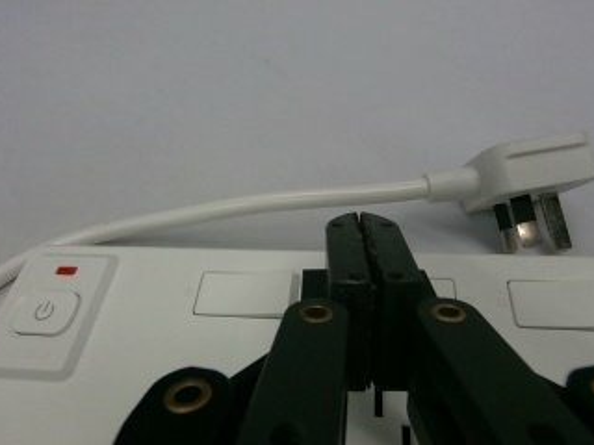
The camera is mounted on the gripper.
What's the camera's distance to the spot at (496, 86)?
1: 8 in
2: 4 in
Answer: 1: 8 in
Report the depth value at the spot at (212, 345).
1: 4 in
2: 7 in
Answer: 1: 4 in
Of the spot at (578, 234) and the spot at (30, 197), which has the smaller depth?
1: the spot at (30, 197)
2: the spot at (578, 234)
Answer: 2: the spot at (578, 234)
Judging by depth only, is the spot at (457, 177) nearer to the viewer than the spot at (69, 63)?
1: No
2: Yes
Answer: 2: Yes
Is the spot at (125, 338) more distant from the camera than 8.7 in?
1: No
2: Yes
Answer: 1: No
